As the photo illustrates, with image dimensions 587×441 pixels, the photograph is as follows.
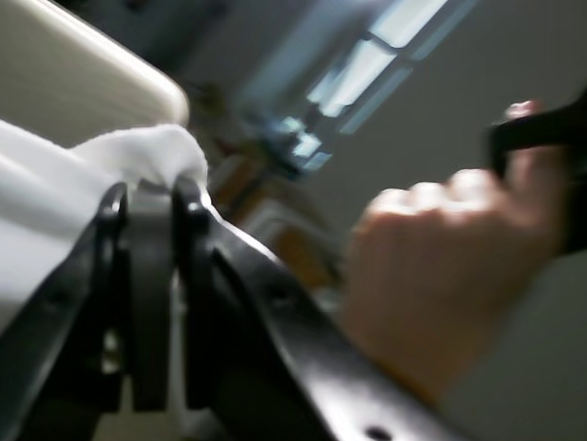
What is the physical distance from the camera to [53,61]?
610 millimetres

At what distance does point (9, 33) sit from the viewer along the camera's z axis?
574 millimetres

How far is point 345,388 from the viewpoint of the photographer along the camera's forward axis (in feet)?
0.22

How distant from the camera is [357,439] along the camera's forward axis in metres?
0.06

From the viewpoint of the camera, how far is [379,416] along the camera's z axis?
63 millimetres

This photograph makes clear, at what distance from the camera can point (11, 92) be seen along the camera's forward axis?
59.8 cm
